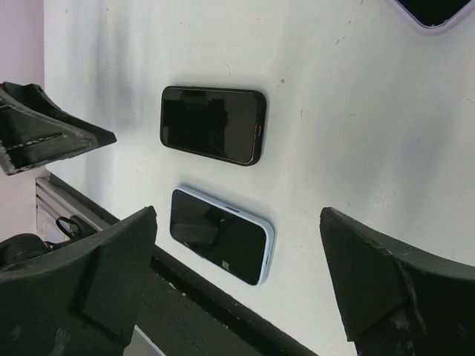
Question: What's the distance to the phone case at [228, 208] from the camera position? Give it in cm. Round it.
Answer: Close to 32 cm.

Question: Right or left: which way to slide the gripper toward the phone case at [228, 208]?
Answer: Left, as far as I can tell.

